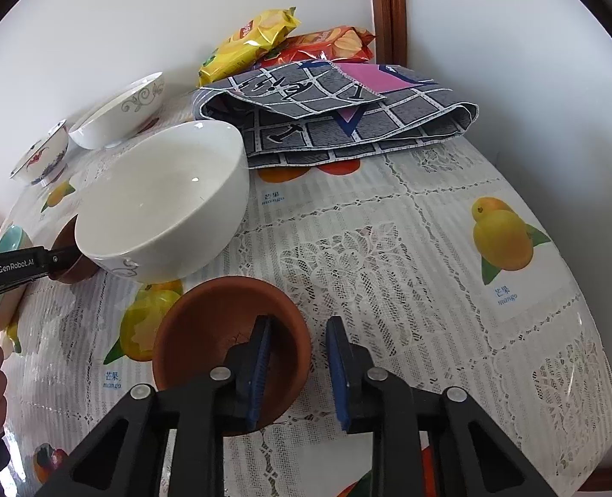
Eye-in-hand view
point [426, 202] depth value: 17.4 centimetres
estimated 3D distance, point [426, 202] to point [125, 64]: 58.8 centimetres
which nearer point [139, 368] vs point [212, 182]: point [139, 368]
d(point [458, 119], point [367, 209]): 13.1 centimetres
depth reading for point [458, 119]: 18.6 centimetres
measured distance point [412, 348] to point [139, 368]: 15.5 centimetres
